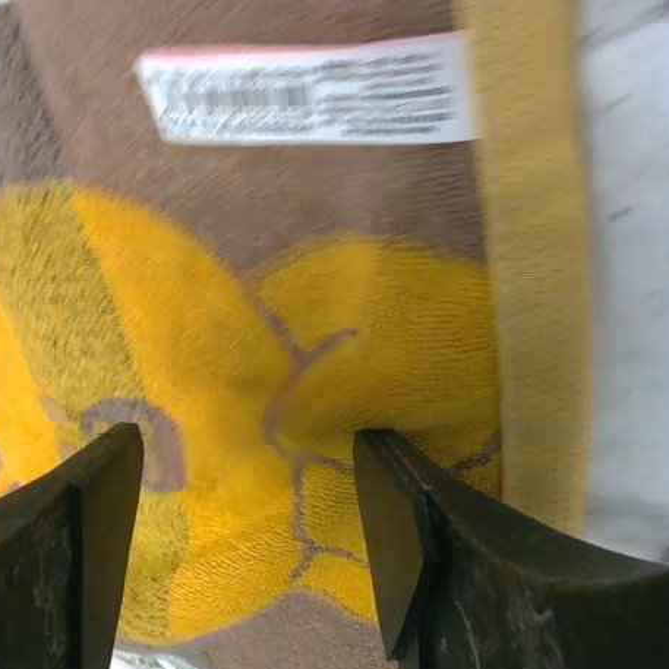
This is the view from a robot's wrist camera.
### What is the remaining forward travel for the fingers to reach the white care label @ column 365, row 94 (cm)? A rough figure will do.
2cm.

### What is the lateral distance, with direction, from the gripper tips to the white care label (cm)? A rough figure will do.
2cm right.

